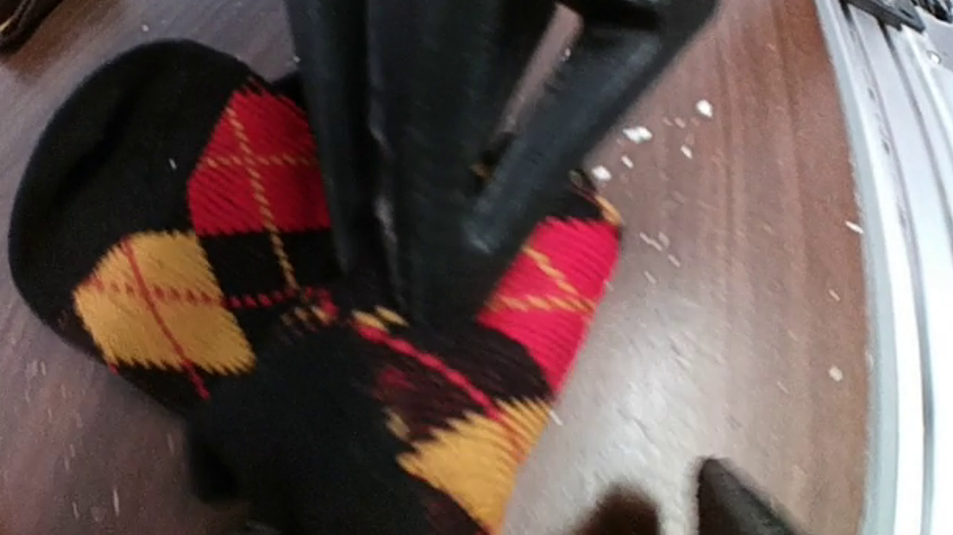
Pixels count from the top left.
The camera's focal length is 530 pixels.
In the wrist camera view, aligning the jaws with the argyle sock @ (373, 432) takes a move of 19 millimeters left and 33 millimeters up.
